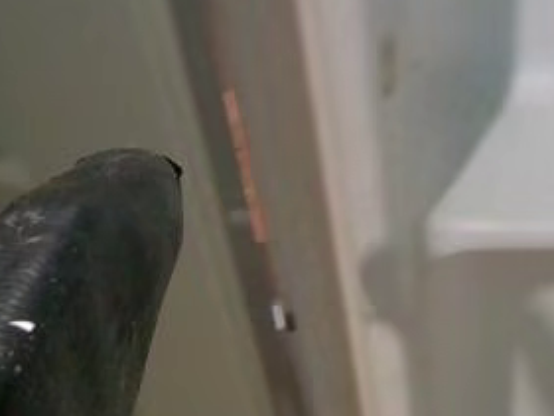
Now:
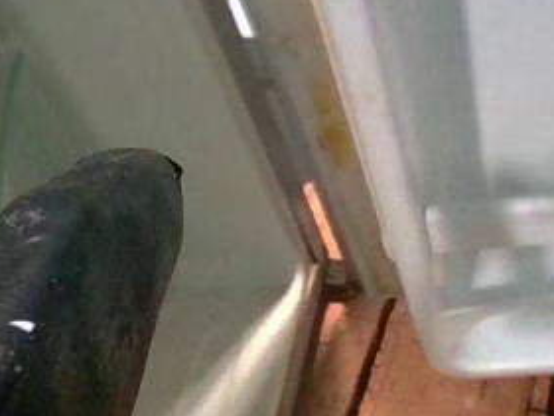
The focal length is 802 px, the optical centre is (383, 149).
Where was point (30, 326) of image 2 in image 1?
on the gripper
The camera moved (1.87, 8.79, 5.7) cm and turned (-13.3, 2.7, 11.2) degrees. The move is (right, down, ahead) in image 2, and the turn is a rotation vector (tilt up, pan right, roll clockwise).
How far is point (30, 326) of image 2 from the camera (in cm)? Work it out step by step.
Same point in image 1: it moves with the camera, so can't triangulate
Depth by eye ≈ 6.3 cm
